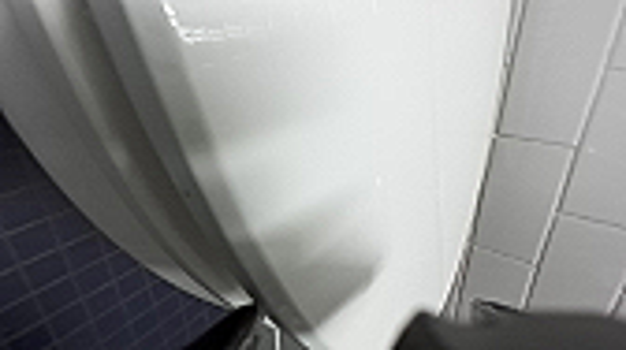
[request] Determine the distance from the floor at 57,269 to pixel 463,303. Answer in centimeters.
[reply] ~64.0 centimeters
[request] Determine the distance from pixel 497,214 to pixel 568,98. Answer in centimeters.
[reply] ~16.3 centimeters
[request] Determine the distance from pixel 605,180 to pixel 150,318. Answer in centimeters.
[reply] ~77.1 centimeters
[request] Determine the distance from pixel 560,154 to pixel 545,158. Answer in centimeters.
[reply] ~1.5 centimeters
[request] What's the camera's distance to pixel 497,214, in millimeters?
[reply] ~452 millimeters
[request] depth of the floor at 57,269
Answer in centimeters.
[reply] ~51.7 centimeters
